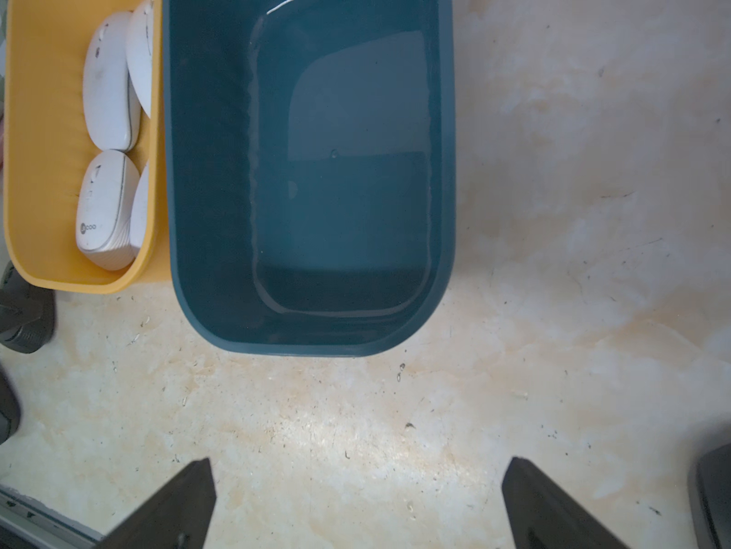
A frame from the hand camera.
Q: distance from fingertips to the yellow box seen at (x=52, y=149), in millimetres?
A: 339 millimetres
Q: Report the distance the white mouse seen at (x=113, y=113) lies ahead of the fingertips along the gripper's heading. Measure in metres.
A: 0.222 metres
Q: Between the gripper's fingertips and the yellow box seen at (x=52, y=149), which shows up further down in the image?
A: the gripper's fingertips
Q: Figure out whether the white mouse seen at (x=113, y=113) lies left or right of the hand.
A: left
